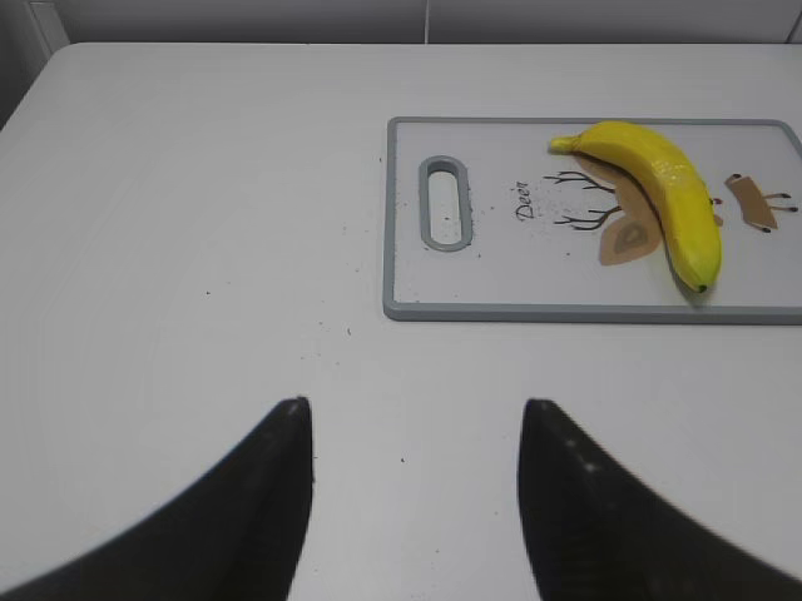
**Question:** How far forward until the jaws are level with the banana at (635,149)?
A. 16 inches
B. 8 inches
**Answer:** A. 16 inches

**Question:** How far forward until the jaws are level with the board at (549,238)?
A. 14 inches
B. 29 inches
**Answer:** A. 14 inches

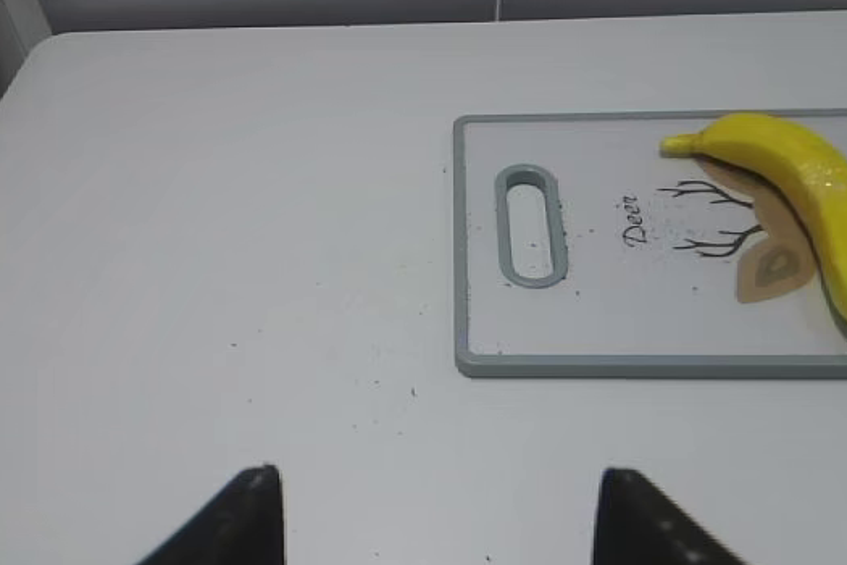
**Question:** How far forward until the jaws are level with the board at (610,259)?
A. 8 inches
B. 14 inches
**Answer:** B. 14 inches

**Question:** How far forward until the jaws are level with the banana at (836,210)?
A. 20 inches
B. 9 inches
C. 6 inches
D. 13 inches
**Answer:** D. 13 inches

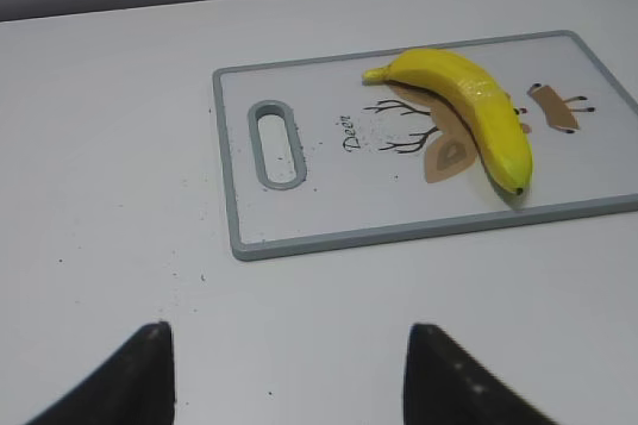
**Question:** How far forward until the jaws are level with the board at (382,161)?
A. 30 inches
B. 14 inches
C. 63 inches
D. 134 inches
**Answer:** B. 14 inches

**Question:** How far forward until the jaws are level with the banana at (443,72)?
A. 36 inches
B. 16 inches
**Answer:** B. 16 inches

